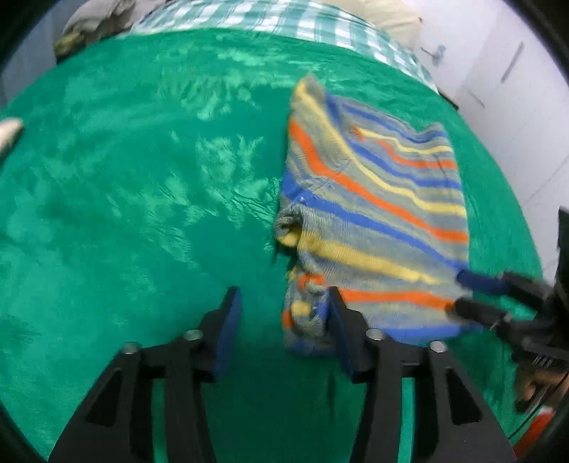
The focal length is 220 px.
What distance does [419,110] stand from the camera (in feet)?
1.21

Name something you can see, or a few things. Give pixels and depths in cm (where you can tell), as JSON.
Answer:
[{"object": "green fuzzy blanket", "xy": [142, 199], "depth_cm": 13.0}, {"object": "small striped knit garment", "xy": [373, 210], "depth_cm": 15.0}, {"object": "checked sheet", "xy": [284, 17]}]

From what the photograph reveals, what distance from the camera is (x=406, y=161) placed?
203mm

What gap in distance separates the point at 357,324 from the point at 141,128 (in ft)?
0.76

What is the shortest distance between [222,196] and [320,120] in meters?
0.11

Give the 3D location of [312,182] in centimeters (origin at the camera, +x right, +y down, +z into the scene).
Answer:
(2.1, -3.7, 14.5)

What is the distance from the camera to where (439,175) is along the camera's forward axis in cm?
19.1

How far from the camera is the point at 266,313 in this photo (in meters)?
0.12

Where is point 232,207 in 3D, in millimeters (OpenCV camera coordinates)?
(-33, -20, 144)

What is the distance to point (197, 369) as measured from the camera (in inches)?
2.41

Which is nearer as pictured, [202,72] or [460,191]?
[460,191]

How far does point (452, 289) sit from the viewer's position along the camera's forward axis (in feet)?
0.46

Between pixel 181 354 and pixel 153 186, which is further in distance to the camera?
pixel 153 186

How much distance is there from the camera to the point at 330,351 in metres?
0.11

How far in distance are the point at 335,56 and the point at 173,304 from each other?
2.278 feet

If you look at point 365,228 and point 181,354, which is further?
point 365,228

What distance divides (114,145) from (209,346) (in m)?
0.19

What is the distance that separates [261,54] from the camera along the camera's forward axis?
0.32 metres
